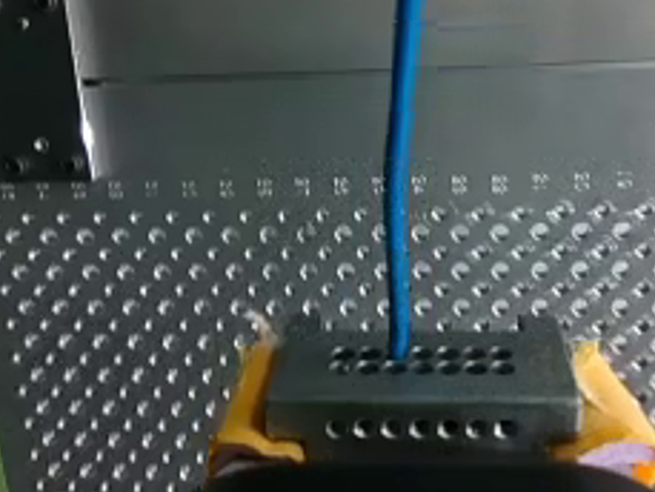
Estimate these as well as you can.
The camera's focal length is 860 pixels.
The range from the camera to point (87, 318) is 49 centimeters.
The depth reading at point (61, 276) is 48 centimeters.
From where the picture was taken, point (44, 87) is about 45 centimeters away.
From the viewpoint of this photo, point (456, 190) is 42 centimeters away.
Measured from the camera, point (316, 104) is 43 centimeters away.
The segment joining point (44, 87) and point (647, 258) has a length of 31 centimeters.
